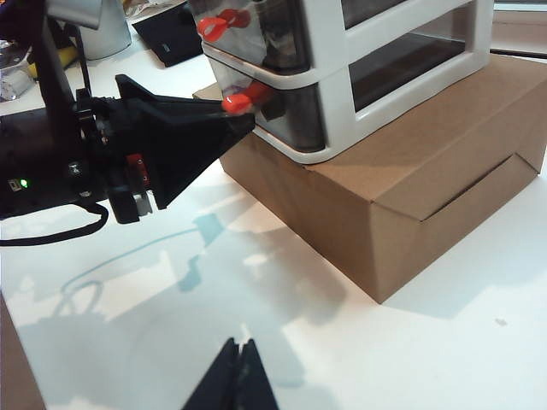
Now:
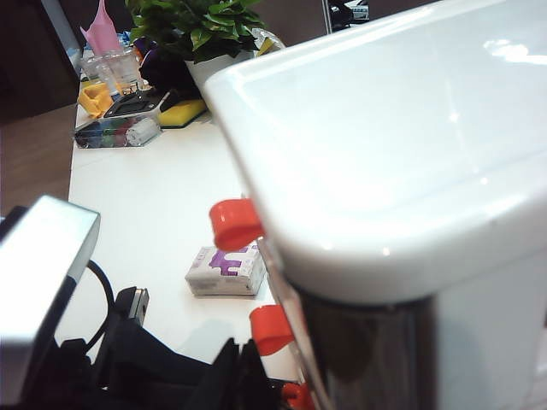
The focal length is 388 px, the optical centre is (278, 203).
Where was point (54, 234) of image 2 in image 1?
out of view
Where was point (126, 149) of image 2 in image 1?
[0, 104]
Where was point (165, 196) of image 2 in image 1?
hidden
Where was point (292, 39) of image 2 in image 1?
out of view
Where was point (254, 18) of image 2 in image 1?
out of view
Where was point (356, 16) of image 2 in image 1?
out of view
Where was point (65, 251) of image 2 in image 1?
out of view
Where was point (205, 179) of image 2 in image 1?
hidden
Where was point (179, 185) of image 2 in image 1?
hidden
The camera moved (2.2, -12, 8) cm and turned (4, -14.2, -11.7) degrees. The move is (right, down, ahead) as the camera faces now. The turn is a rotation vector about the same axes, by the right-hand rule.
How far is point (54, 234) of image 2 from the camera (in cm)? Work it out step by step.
In image 1: out of view, so can't triangulate
Depth by eye ~ 13.3 cm
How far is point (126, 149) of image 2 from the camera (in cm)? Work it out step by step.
In image 1: (0, 104)
Lens distortion: small
Without the rotation = (0, 104) rotated by (-4, 14.2, 11.7) degrees = (147, 105)
Parallax in y = 105 - 149 = -44 px
Pixels from centre = 105 - 203 = -98 px
Depth = (focal length * move down - pixels from centre * move ahead) / parallax = (388 * (-12) - (-98) * 8) / (-44) = (-4656 - (-784)) / (-44) = -3872 / (-44) = 88.0 cm
